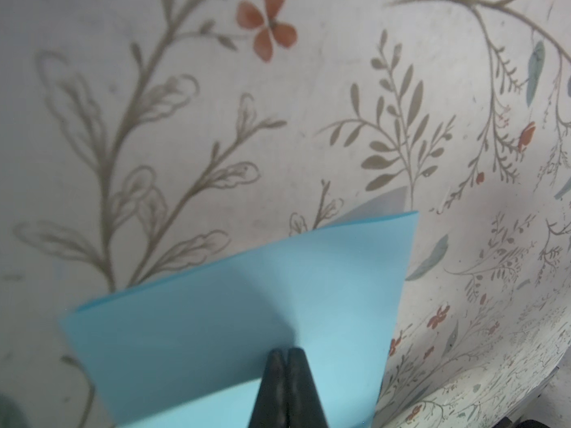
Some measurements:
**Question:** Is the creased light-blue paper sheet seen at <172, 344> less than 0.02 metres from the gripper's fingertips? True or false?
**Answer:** False

